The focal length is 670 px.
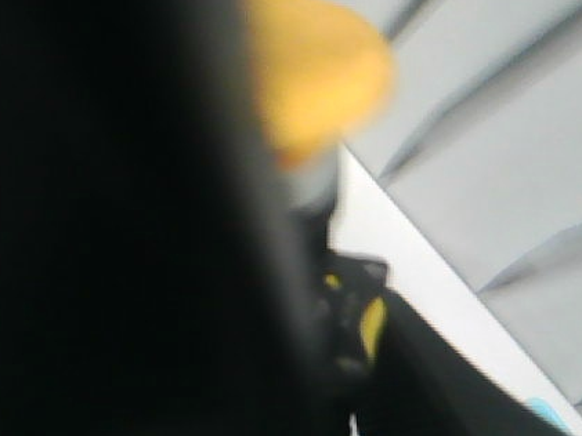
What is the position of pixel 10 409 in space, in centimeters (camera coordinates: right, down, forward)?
(-3.4, 2.3, 8.2)

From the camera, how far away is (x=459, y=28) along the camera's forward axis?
47.3cm

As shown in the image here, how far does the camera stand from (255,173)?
8.2 centimetres

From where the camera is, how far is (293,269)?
92 mm

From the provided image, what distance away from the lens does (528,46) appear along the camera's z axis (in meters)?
0.465

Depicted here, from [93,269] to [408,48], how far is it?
18.60 inches

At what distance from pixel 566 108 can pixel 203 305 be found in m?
0.432

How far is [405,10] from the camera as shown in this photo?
0.509 m

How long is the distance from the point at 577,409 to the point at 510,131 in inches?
10.17

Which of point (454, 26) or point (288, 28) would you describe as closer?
point (288, 28)

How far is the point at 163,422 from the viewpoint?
0.074 metres

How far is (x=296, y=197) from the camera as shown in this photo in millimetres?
86

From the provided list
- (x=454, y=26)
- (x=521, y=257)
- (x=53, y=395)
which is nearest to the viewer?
(x=53, y=395)

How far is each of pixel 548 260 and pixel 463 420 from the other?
501 millimetres

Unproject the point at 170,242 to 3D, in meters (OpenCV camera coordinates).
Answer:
(-0.013, 0.003, 0.074)

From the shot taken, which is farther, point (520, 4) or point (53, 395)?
point (520, 4)

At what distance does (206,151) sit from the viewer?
0.099m

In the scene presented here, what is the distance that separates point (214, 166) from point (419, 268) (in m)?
0.521

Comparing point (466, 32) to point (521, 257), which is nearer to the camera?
point (466, 32)

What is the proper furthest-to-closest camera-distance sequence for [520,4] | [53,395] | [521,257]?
[521,257]
[520,4]
[53,395]

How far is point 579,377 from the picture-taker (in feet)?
1.906

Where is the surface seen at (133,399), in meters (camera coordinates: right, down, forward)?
(-0.019, 0.022, 0.081)

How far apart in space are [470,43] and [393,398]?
1.410ft
